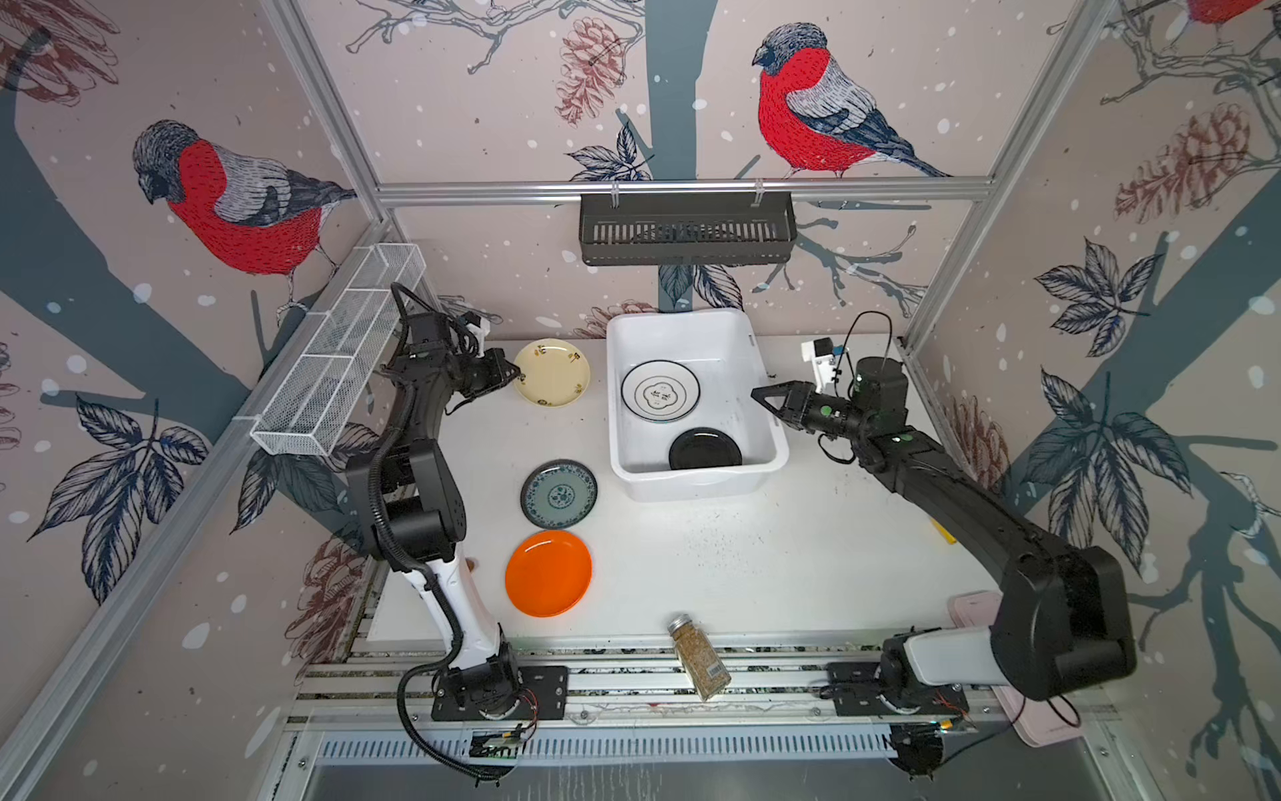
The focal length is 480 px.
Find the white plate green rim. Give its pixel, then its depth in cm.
(655, 391), 111.8 cm
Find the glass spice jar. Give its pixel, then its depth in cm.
(710, 678), 71.9 cm
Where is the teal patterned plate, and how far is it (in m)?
(559, 492), 0.970 m
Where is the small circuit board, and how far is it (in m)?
(482, 745), 0.719 m
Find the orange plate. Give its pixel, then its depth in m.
(550, 571), 0.868 m
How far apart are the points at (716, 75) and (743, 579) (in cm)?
87.8
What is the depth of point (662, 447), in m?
1.025
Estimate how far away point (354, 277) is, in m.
0.853
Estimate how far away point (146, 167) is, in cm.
55.3
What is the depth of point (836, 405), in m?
0.713
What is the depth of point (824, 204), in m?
1.000
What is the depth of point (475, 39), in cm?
77.9
